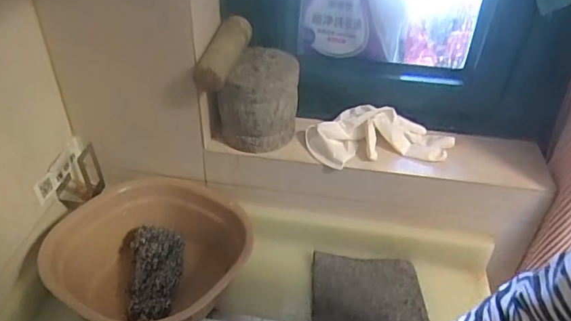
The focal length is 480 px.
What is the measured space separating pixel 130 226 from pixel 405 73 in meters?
0.450

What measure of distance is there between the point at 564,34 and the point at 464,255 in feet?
1.026

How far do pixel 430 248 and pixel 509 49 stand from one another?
28.5 centimetres

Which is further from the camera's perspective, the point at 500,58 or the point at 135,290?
the point at 500,58

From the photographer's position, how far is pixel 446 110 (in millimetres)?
695

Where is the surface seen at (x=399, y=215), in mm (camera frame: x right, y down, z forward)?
(153, 75, 659)

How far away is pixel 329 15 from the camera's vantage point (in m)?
0.710

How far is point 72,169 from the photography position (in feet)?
2.166

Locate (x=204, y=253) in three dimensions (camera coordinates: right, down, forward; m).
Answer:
(-0.114, 0.130, 0.656)

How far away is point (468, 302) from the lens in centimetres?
68.9

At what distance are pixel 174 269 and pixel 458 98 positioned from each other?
45.8 cm

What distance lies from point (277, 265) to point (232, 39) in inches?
12.93

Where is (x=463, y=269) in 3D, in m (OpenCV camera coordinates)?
(0.247, 0.153, 0.682)

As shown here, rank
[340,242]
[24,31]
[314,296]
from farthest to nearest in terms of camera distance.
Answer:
[340,242] → [314,296] → [24,31]

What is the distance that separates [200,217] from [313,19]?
331 millimetres

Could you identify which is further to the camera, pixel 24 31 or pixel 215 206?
pixel 215 206

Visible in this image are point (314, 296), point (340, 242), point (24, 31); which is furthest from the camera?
point (340, 242)

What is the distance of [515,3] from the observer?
24.27 inches

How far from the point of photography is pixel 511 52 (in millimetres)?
651

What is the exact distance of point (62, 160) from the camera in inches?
25.02

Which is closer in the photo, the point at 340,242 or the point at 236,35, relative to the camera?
the point at 236,35

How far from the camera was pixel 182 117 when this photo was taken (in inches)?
23.98

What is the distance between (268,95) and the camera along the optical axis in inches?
23.32
